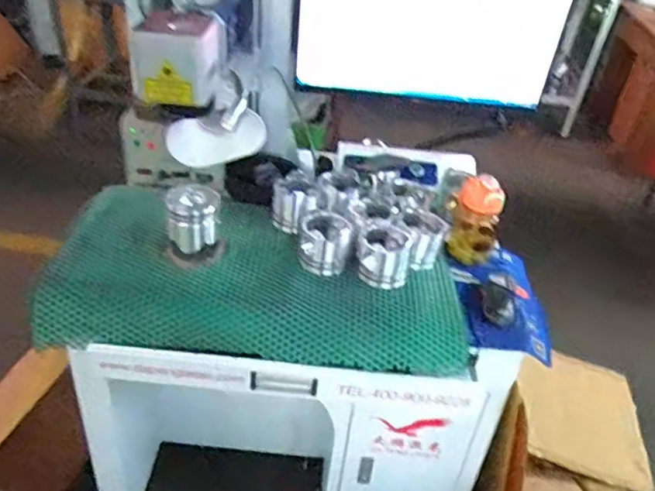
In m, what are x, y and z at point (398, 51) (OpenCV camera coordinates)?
(0.154, -0.425, 1.298)

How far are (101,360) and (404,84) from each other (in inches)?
33.87

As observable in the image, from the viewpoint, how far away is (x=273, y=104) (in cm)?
120.6

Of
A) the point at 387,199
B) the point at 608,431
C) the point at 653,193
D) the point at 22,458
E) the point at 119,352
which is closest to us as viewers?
the point at 119,352

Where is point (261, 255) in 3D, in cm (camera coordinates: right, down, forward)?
(-12.4, 1.8, 111.2)

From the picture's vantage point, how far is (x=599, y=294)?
2.619 m

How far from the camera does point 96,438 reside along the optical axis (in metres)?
1.370

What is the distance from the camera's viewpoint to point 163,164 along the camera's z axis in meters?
1.297

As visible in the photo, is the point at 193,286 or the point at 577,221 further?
the point at 577,221

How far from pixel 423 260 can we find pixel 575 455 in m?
0.924

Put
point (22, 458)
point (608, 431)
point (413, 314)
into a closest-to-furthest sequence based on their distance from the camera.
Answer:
point (413, 314), point (22, 458), point (608, 431)

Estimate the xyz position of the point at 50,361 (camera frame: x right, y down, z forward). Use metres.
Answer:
(-0.751, 0.315, 1.609)

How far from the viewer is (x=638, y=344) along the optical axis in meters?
2.533

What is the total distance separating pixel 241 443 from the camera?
1.573 metres

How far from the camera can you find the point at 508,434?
1103mm

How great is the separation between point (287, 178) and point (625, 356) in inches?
80.04

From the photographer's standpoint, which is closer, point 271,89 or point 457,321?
point 457,321

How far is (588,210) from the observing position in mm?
2603

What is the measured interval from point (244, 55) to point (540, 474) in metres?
1.348

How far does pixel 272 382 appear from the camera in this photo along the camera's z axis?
966 millimetres

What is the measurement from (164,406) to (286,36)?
931mm

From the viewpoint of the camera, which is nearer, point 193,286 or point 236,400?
point 193,286

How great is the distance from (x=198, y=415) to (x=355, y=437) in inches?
21.67
